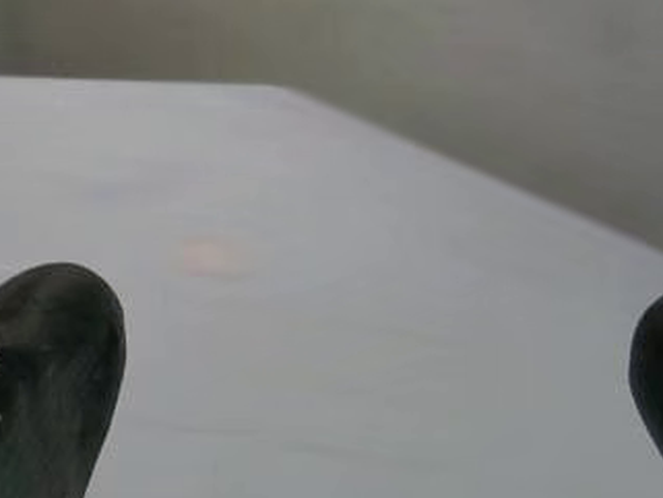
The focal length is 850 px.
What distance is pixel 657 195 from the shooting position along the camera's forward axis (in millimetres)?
838

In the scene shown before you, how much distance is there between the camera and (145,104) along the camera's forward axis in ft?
2.76

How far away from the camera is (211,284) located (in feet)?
1.57

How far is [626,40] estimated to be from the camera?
0.83 meters

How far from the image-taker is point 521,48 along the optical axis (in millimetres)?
902

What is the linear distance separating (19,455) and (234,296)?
1.310 feet

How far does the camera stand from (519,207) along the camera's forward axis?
30.27 inches

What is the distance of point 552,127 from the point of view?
2.924 feet

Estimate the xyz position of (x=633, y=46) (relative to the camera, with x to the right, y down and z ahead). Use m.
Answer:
(0.299, -0.201, 0.830)

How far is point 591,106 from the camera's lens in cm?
86.1

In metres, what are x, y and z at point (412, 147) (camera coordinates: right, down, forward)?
(0.081, -0.102, 0.846)

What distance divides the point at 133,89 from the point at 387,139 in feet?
0.88

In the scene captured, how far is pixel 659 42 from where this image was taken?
818 mm

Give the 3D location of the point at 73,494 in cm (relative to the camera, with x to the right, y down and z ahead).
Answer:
(-2.7, 2.6, 8.7)

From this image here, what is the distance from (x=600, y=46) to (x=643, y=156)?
0.12 m

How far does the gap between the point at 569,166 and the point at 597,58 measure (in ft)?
0.37
